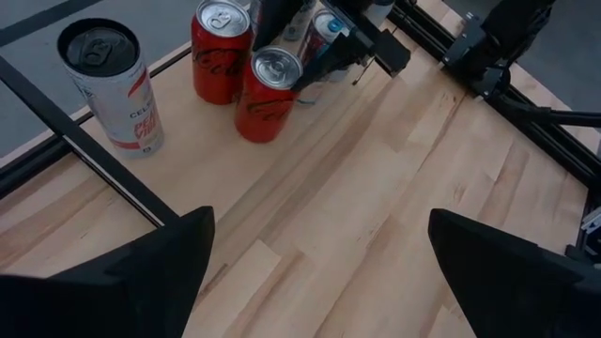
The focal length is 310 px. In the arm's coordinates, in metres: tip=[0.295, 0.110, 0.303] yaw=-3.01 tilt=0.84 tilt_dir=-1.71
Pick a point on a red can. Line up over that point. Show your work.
Red can: pixel (222, 34)
Spot straight below the gripper: (241, 293)
Error right in the image ≈ -0.058 m
Error up in the image ≈ 0.231 m
Image right, in the arm's axes = (cos(yaw), sin(yaw)) = (cos(-3.01), sin(-3.01)) = (-0.991, -0.131)
Image up, in the arm's axes = (-sin(yaw), cos(yaw)) = (0.131, -0.991)
Move = error right × image right + error up × image up = -0.058 × (-0.991, -0.131) + 0.231 × (0.131, -0.991) = (0.088, -0.221) m
Target = tip + move = (0.295, 0.110) + (0.088, -0.221) = (0.383, -0.111) m
Distance to move = √(0.088² + (-0.221)²) = 0.238 m
Lined up before the move (within 0.02 m)? 0.238 ≥ 0.02, so no
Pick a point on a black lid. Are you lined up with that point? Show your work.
Black lid: pixel (99, 46)
Spot straight below the gripper: (241, 293)
Error right in the image ≈ -0.144 m
Error up in the image ≈ 0.157 m
Image right, in the arm's axes = (cos(yaw), sin(yaw)) = (cos(-3.01), sin(-3.01)) = (-0.991, -0.131)
Image up, in the arm's axes = (-sin(yaw), cos(yaw)) = (0.131, -0.991)
Move = error right × image right + error up × image up = -0.144 × (-0.991, -0.131) + 0.157 × (0.131, -0.991) = (0.163, -0.137) m
Target = tip + move = (0.295, 0.110) + (0.163, -0.137) = (0.458, -0.027) m
Distance to move = √(0.163² + (-0.137)²) = 0.213 m
Lined up (within 0.02 m)? 0.213 ≥ 0.02, so no
